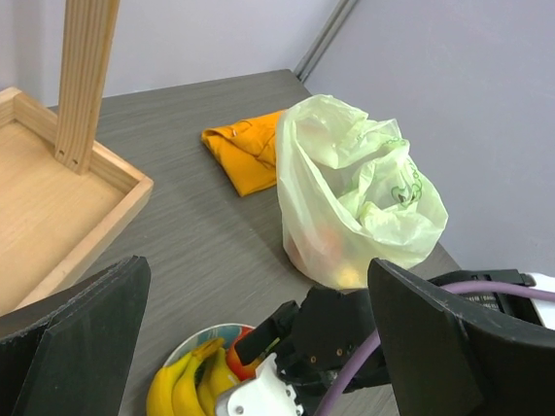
Tell me the distance from the viewpoint to point (482, 194). A rough figure will do.
Depth: 0.84 m.
How far is the pale yellow-green plastic bag at (353, 196) from me, looking through this camera? A rough figure will do.
That's 0.63 m.
Estimate how far from the lens the folded orange cloth at (246, 153) is. A rough figure will do.
Around 0.70 m.
